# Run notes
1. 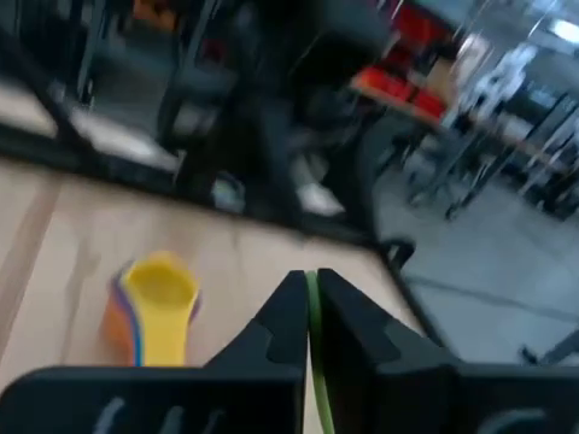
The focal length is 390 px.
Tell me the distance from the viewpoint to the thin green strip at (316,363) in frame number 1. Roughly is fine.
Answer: 9 centimetres
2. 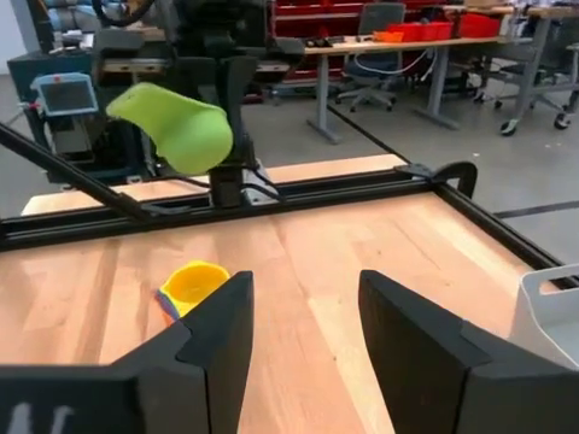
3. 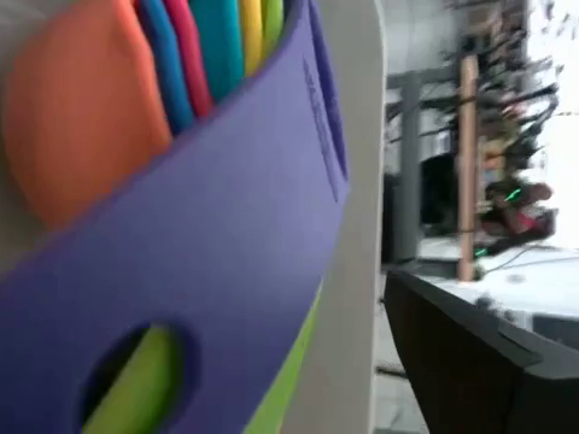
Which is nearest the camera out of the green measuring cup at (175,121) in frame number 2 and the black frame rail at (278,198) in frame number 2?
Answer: the green measuring cup
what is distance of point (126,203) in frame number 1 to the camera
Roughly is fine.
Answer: 51 centimetres
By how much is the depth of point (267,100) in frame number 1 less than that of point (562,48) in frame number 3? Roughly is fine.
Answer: 233 centimetres
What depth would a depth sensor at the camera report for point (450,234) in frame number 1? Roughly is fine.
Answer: 353 centimetres
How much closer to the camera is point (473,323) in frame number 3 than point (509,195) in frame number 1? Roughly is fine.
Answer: 539 centimetres
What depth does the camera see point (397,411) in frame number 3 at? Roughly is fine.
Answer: 331 centimetres
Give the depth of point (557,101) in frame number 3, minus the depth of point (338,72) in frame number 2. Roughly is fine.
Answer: -192 centimetres
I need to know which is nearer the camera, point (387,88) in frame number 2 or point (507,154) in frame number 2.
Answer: point (507,154) in frame number 2
